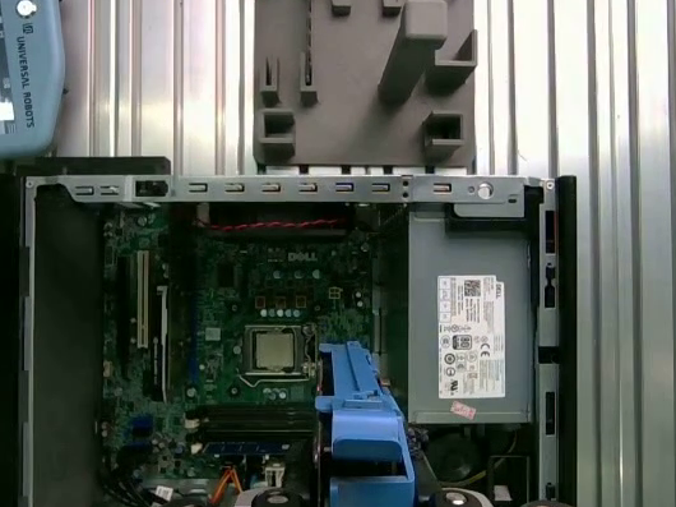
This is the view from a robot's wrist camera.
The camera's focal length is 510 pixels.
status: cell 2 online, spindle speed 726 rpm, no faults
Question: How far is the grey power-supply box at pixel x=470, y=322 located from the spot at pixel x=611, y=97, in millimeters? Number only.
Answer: 315

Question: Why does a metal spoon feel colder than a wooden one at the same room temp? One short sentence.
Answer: Metal conducts heat away from your hand faster than wood does.

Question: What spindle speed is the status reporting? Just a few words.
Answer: 726 rpm

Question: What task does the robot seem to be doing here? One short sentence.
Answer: It seems to be assembling or disassembling a desktop computer.

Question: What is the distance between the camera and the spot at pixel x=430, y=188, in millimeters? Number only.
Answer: 309

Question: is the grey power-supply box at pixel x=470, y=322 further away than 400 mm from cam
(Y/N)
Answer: N.

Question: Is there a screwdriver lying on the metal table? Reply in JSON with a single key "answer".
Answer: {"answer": "no"}

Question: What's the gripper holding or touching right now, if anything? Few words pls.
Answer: a blue plastic bracket-like part

